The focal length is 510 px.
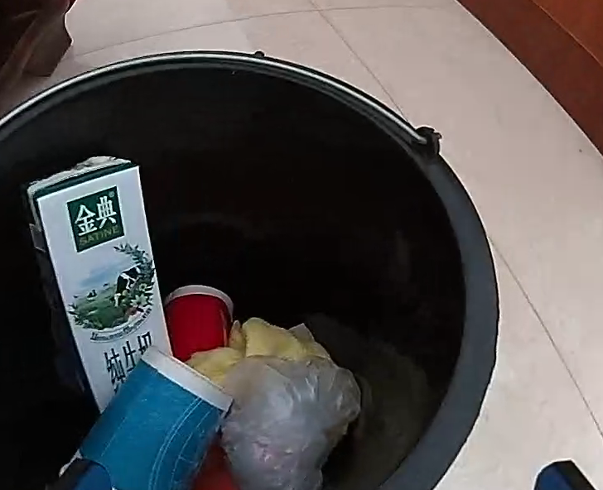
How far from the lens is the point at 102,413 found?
234mm

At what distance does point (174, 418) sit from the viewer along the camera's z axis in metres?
0.23

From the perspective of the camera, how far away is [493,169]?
581mm

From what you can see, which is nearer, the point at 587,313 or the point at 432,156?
the point at 432,156

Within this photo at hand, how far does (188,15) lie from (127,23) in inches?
3.58

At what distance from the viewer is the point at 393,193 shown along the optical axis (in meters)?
0.24

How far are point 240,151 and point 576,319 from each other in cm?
39.5

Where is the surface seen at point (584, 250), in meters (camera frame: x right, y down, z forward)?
(0.329, -0.003, 0.529)

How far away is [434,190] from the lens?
0.694 feet

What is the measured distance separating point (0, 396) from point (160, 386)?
0.08 meters

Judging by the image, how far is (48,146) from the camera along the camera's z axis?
231mm

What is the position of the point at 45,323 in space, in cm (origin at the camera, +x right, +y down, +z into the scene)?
(-14.8, 4.1, 26.3)

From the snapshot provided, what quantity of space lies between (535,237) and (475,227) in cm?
37.9

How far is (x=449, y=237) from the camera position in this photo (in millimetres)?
204

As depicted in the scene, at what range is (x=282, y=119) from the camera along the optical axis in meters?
0.26

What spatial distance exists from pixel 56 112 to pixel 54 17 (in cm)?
45.0

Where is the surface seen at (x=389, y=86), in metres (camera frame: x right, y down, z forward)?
(0.114, -0.212, 0.644)

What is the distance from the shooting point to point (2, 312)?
228 mm

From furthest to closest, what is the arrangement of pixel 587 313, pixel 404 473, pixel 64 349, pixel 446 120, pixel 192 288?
pixel 446 120, pixel 587 313, pixel 192 288, pixel 64 349, pixel 404 473

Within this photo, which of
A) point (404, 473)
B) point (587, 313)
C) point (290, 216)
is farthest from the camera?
point (587, 313)

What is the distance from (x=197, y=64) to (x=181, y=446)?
0.19 metres

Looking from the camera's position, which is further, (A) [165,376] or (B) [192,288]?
(B) [192,288]

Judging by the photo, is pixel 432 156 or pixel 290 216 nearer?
pixel 432 156
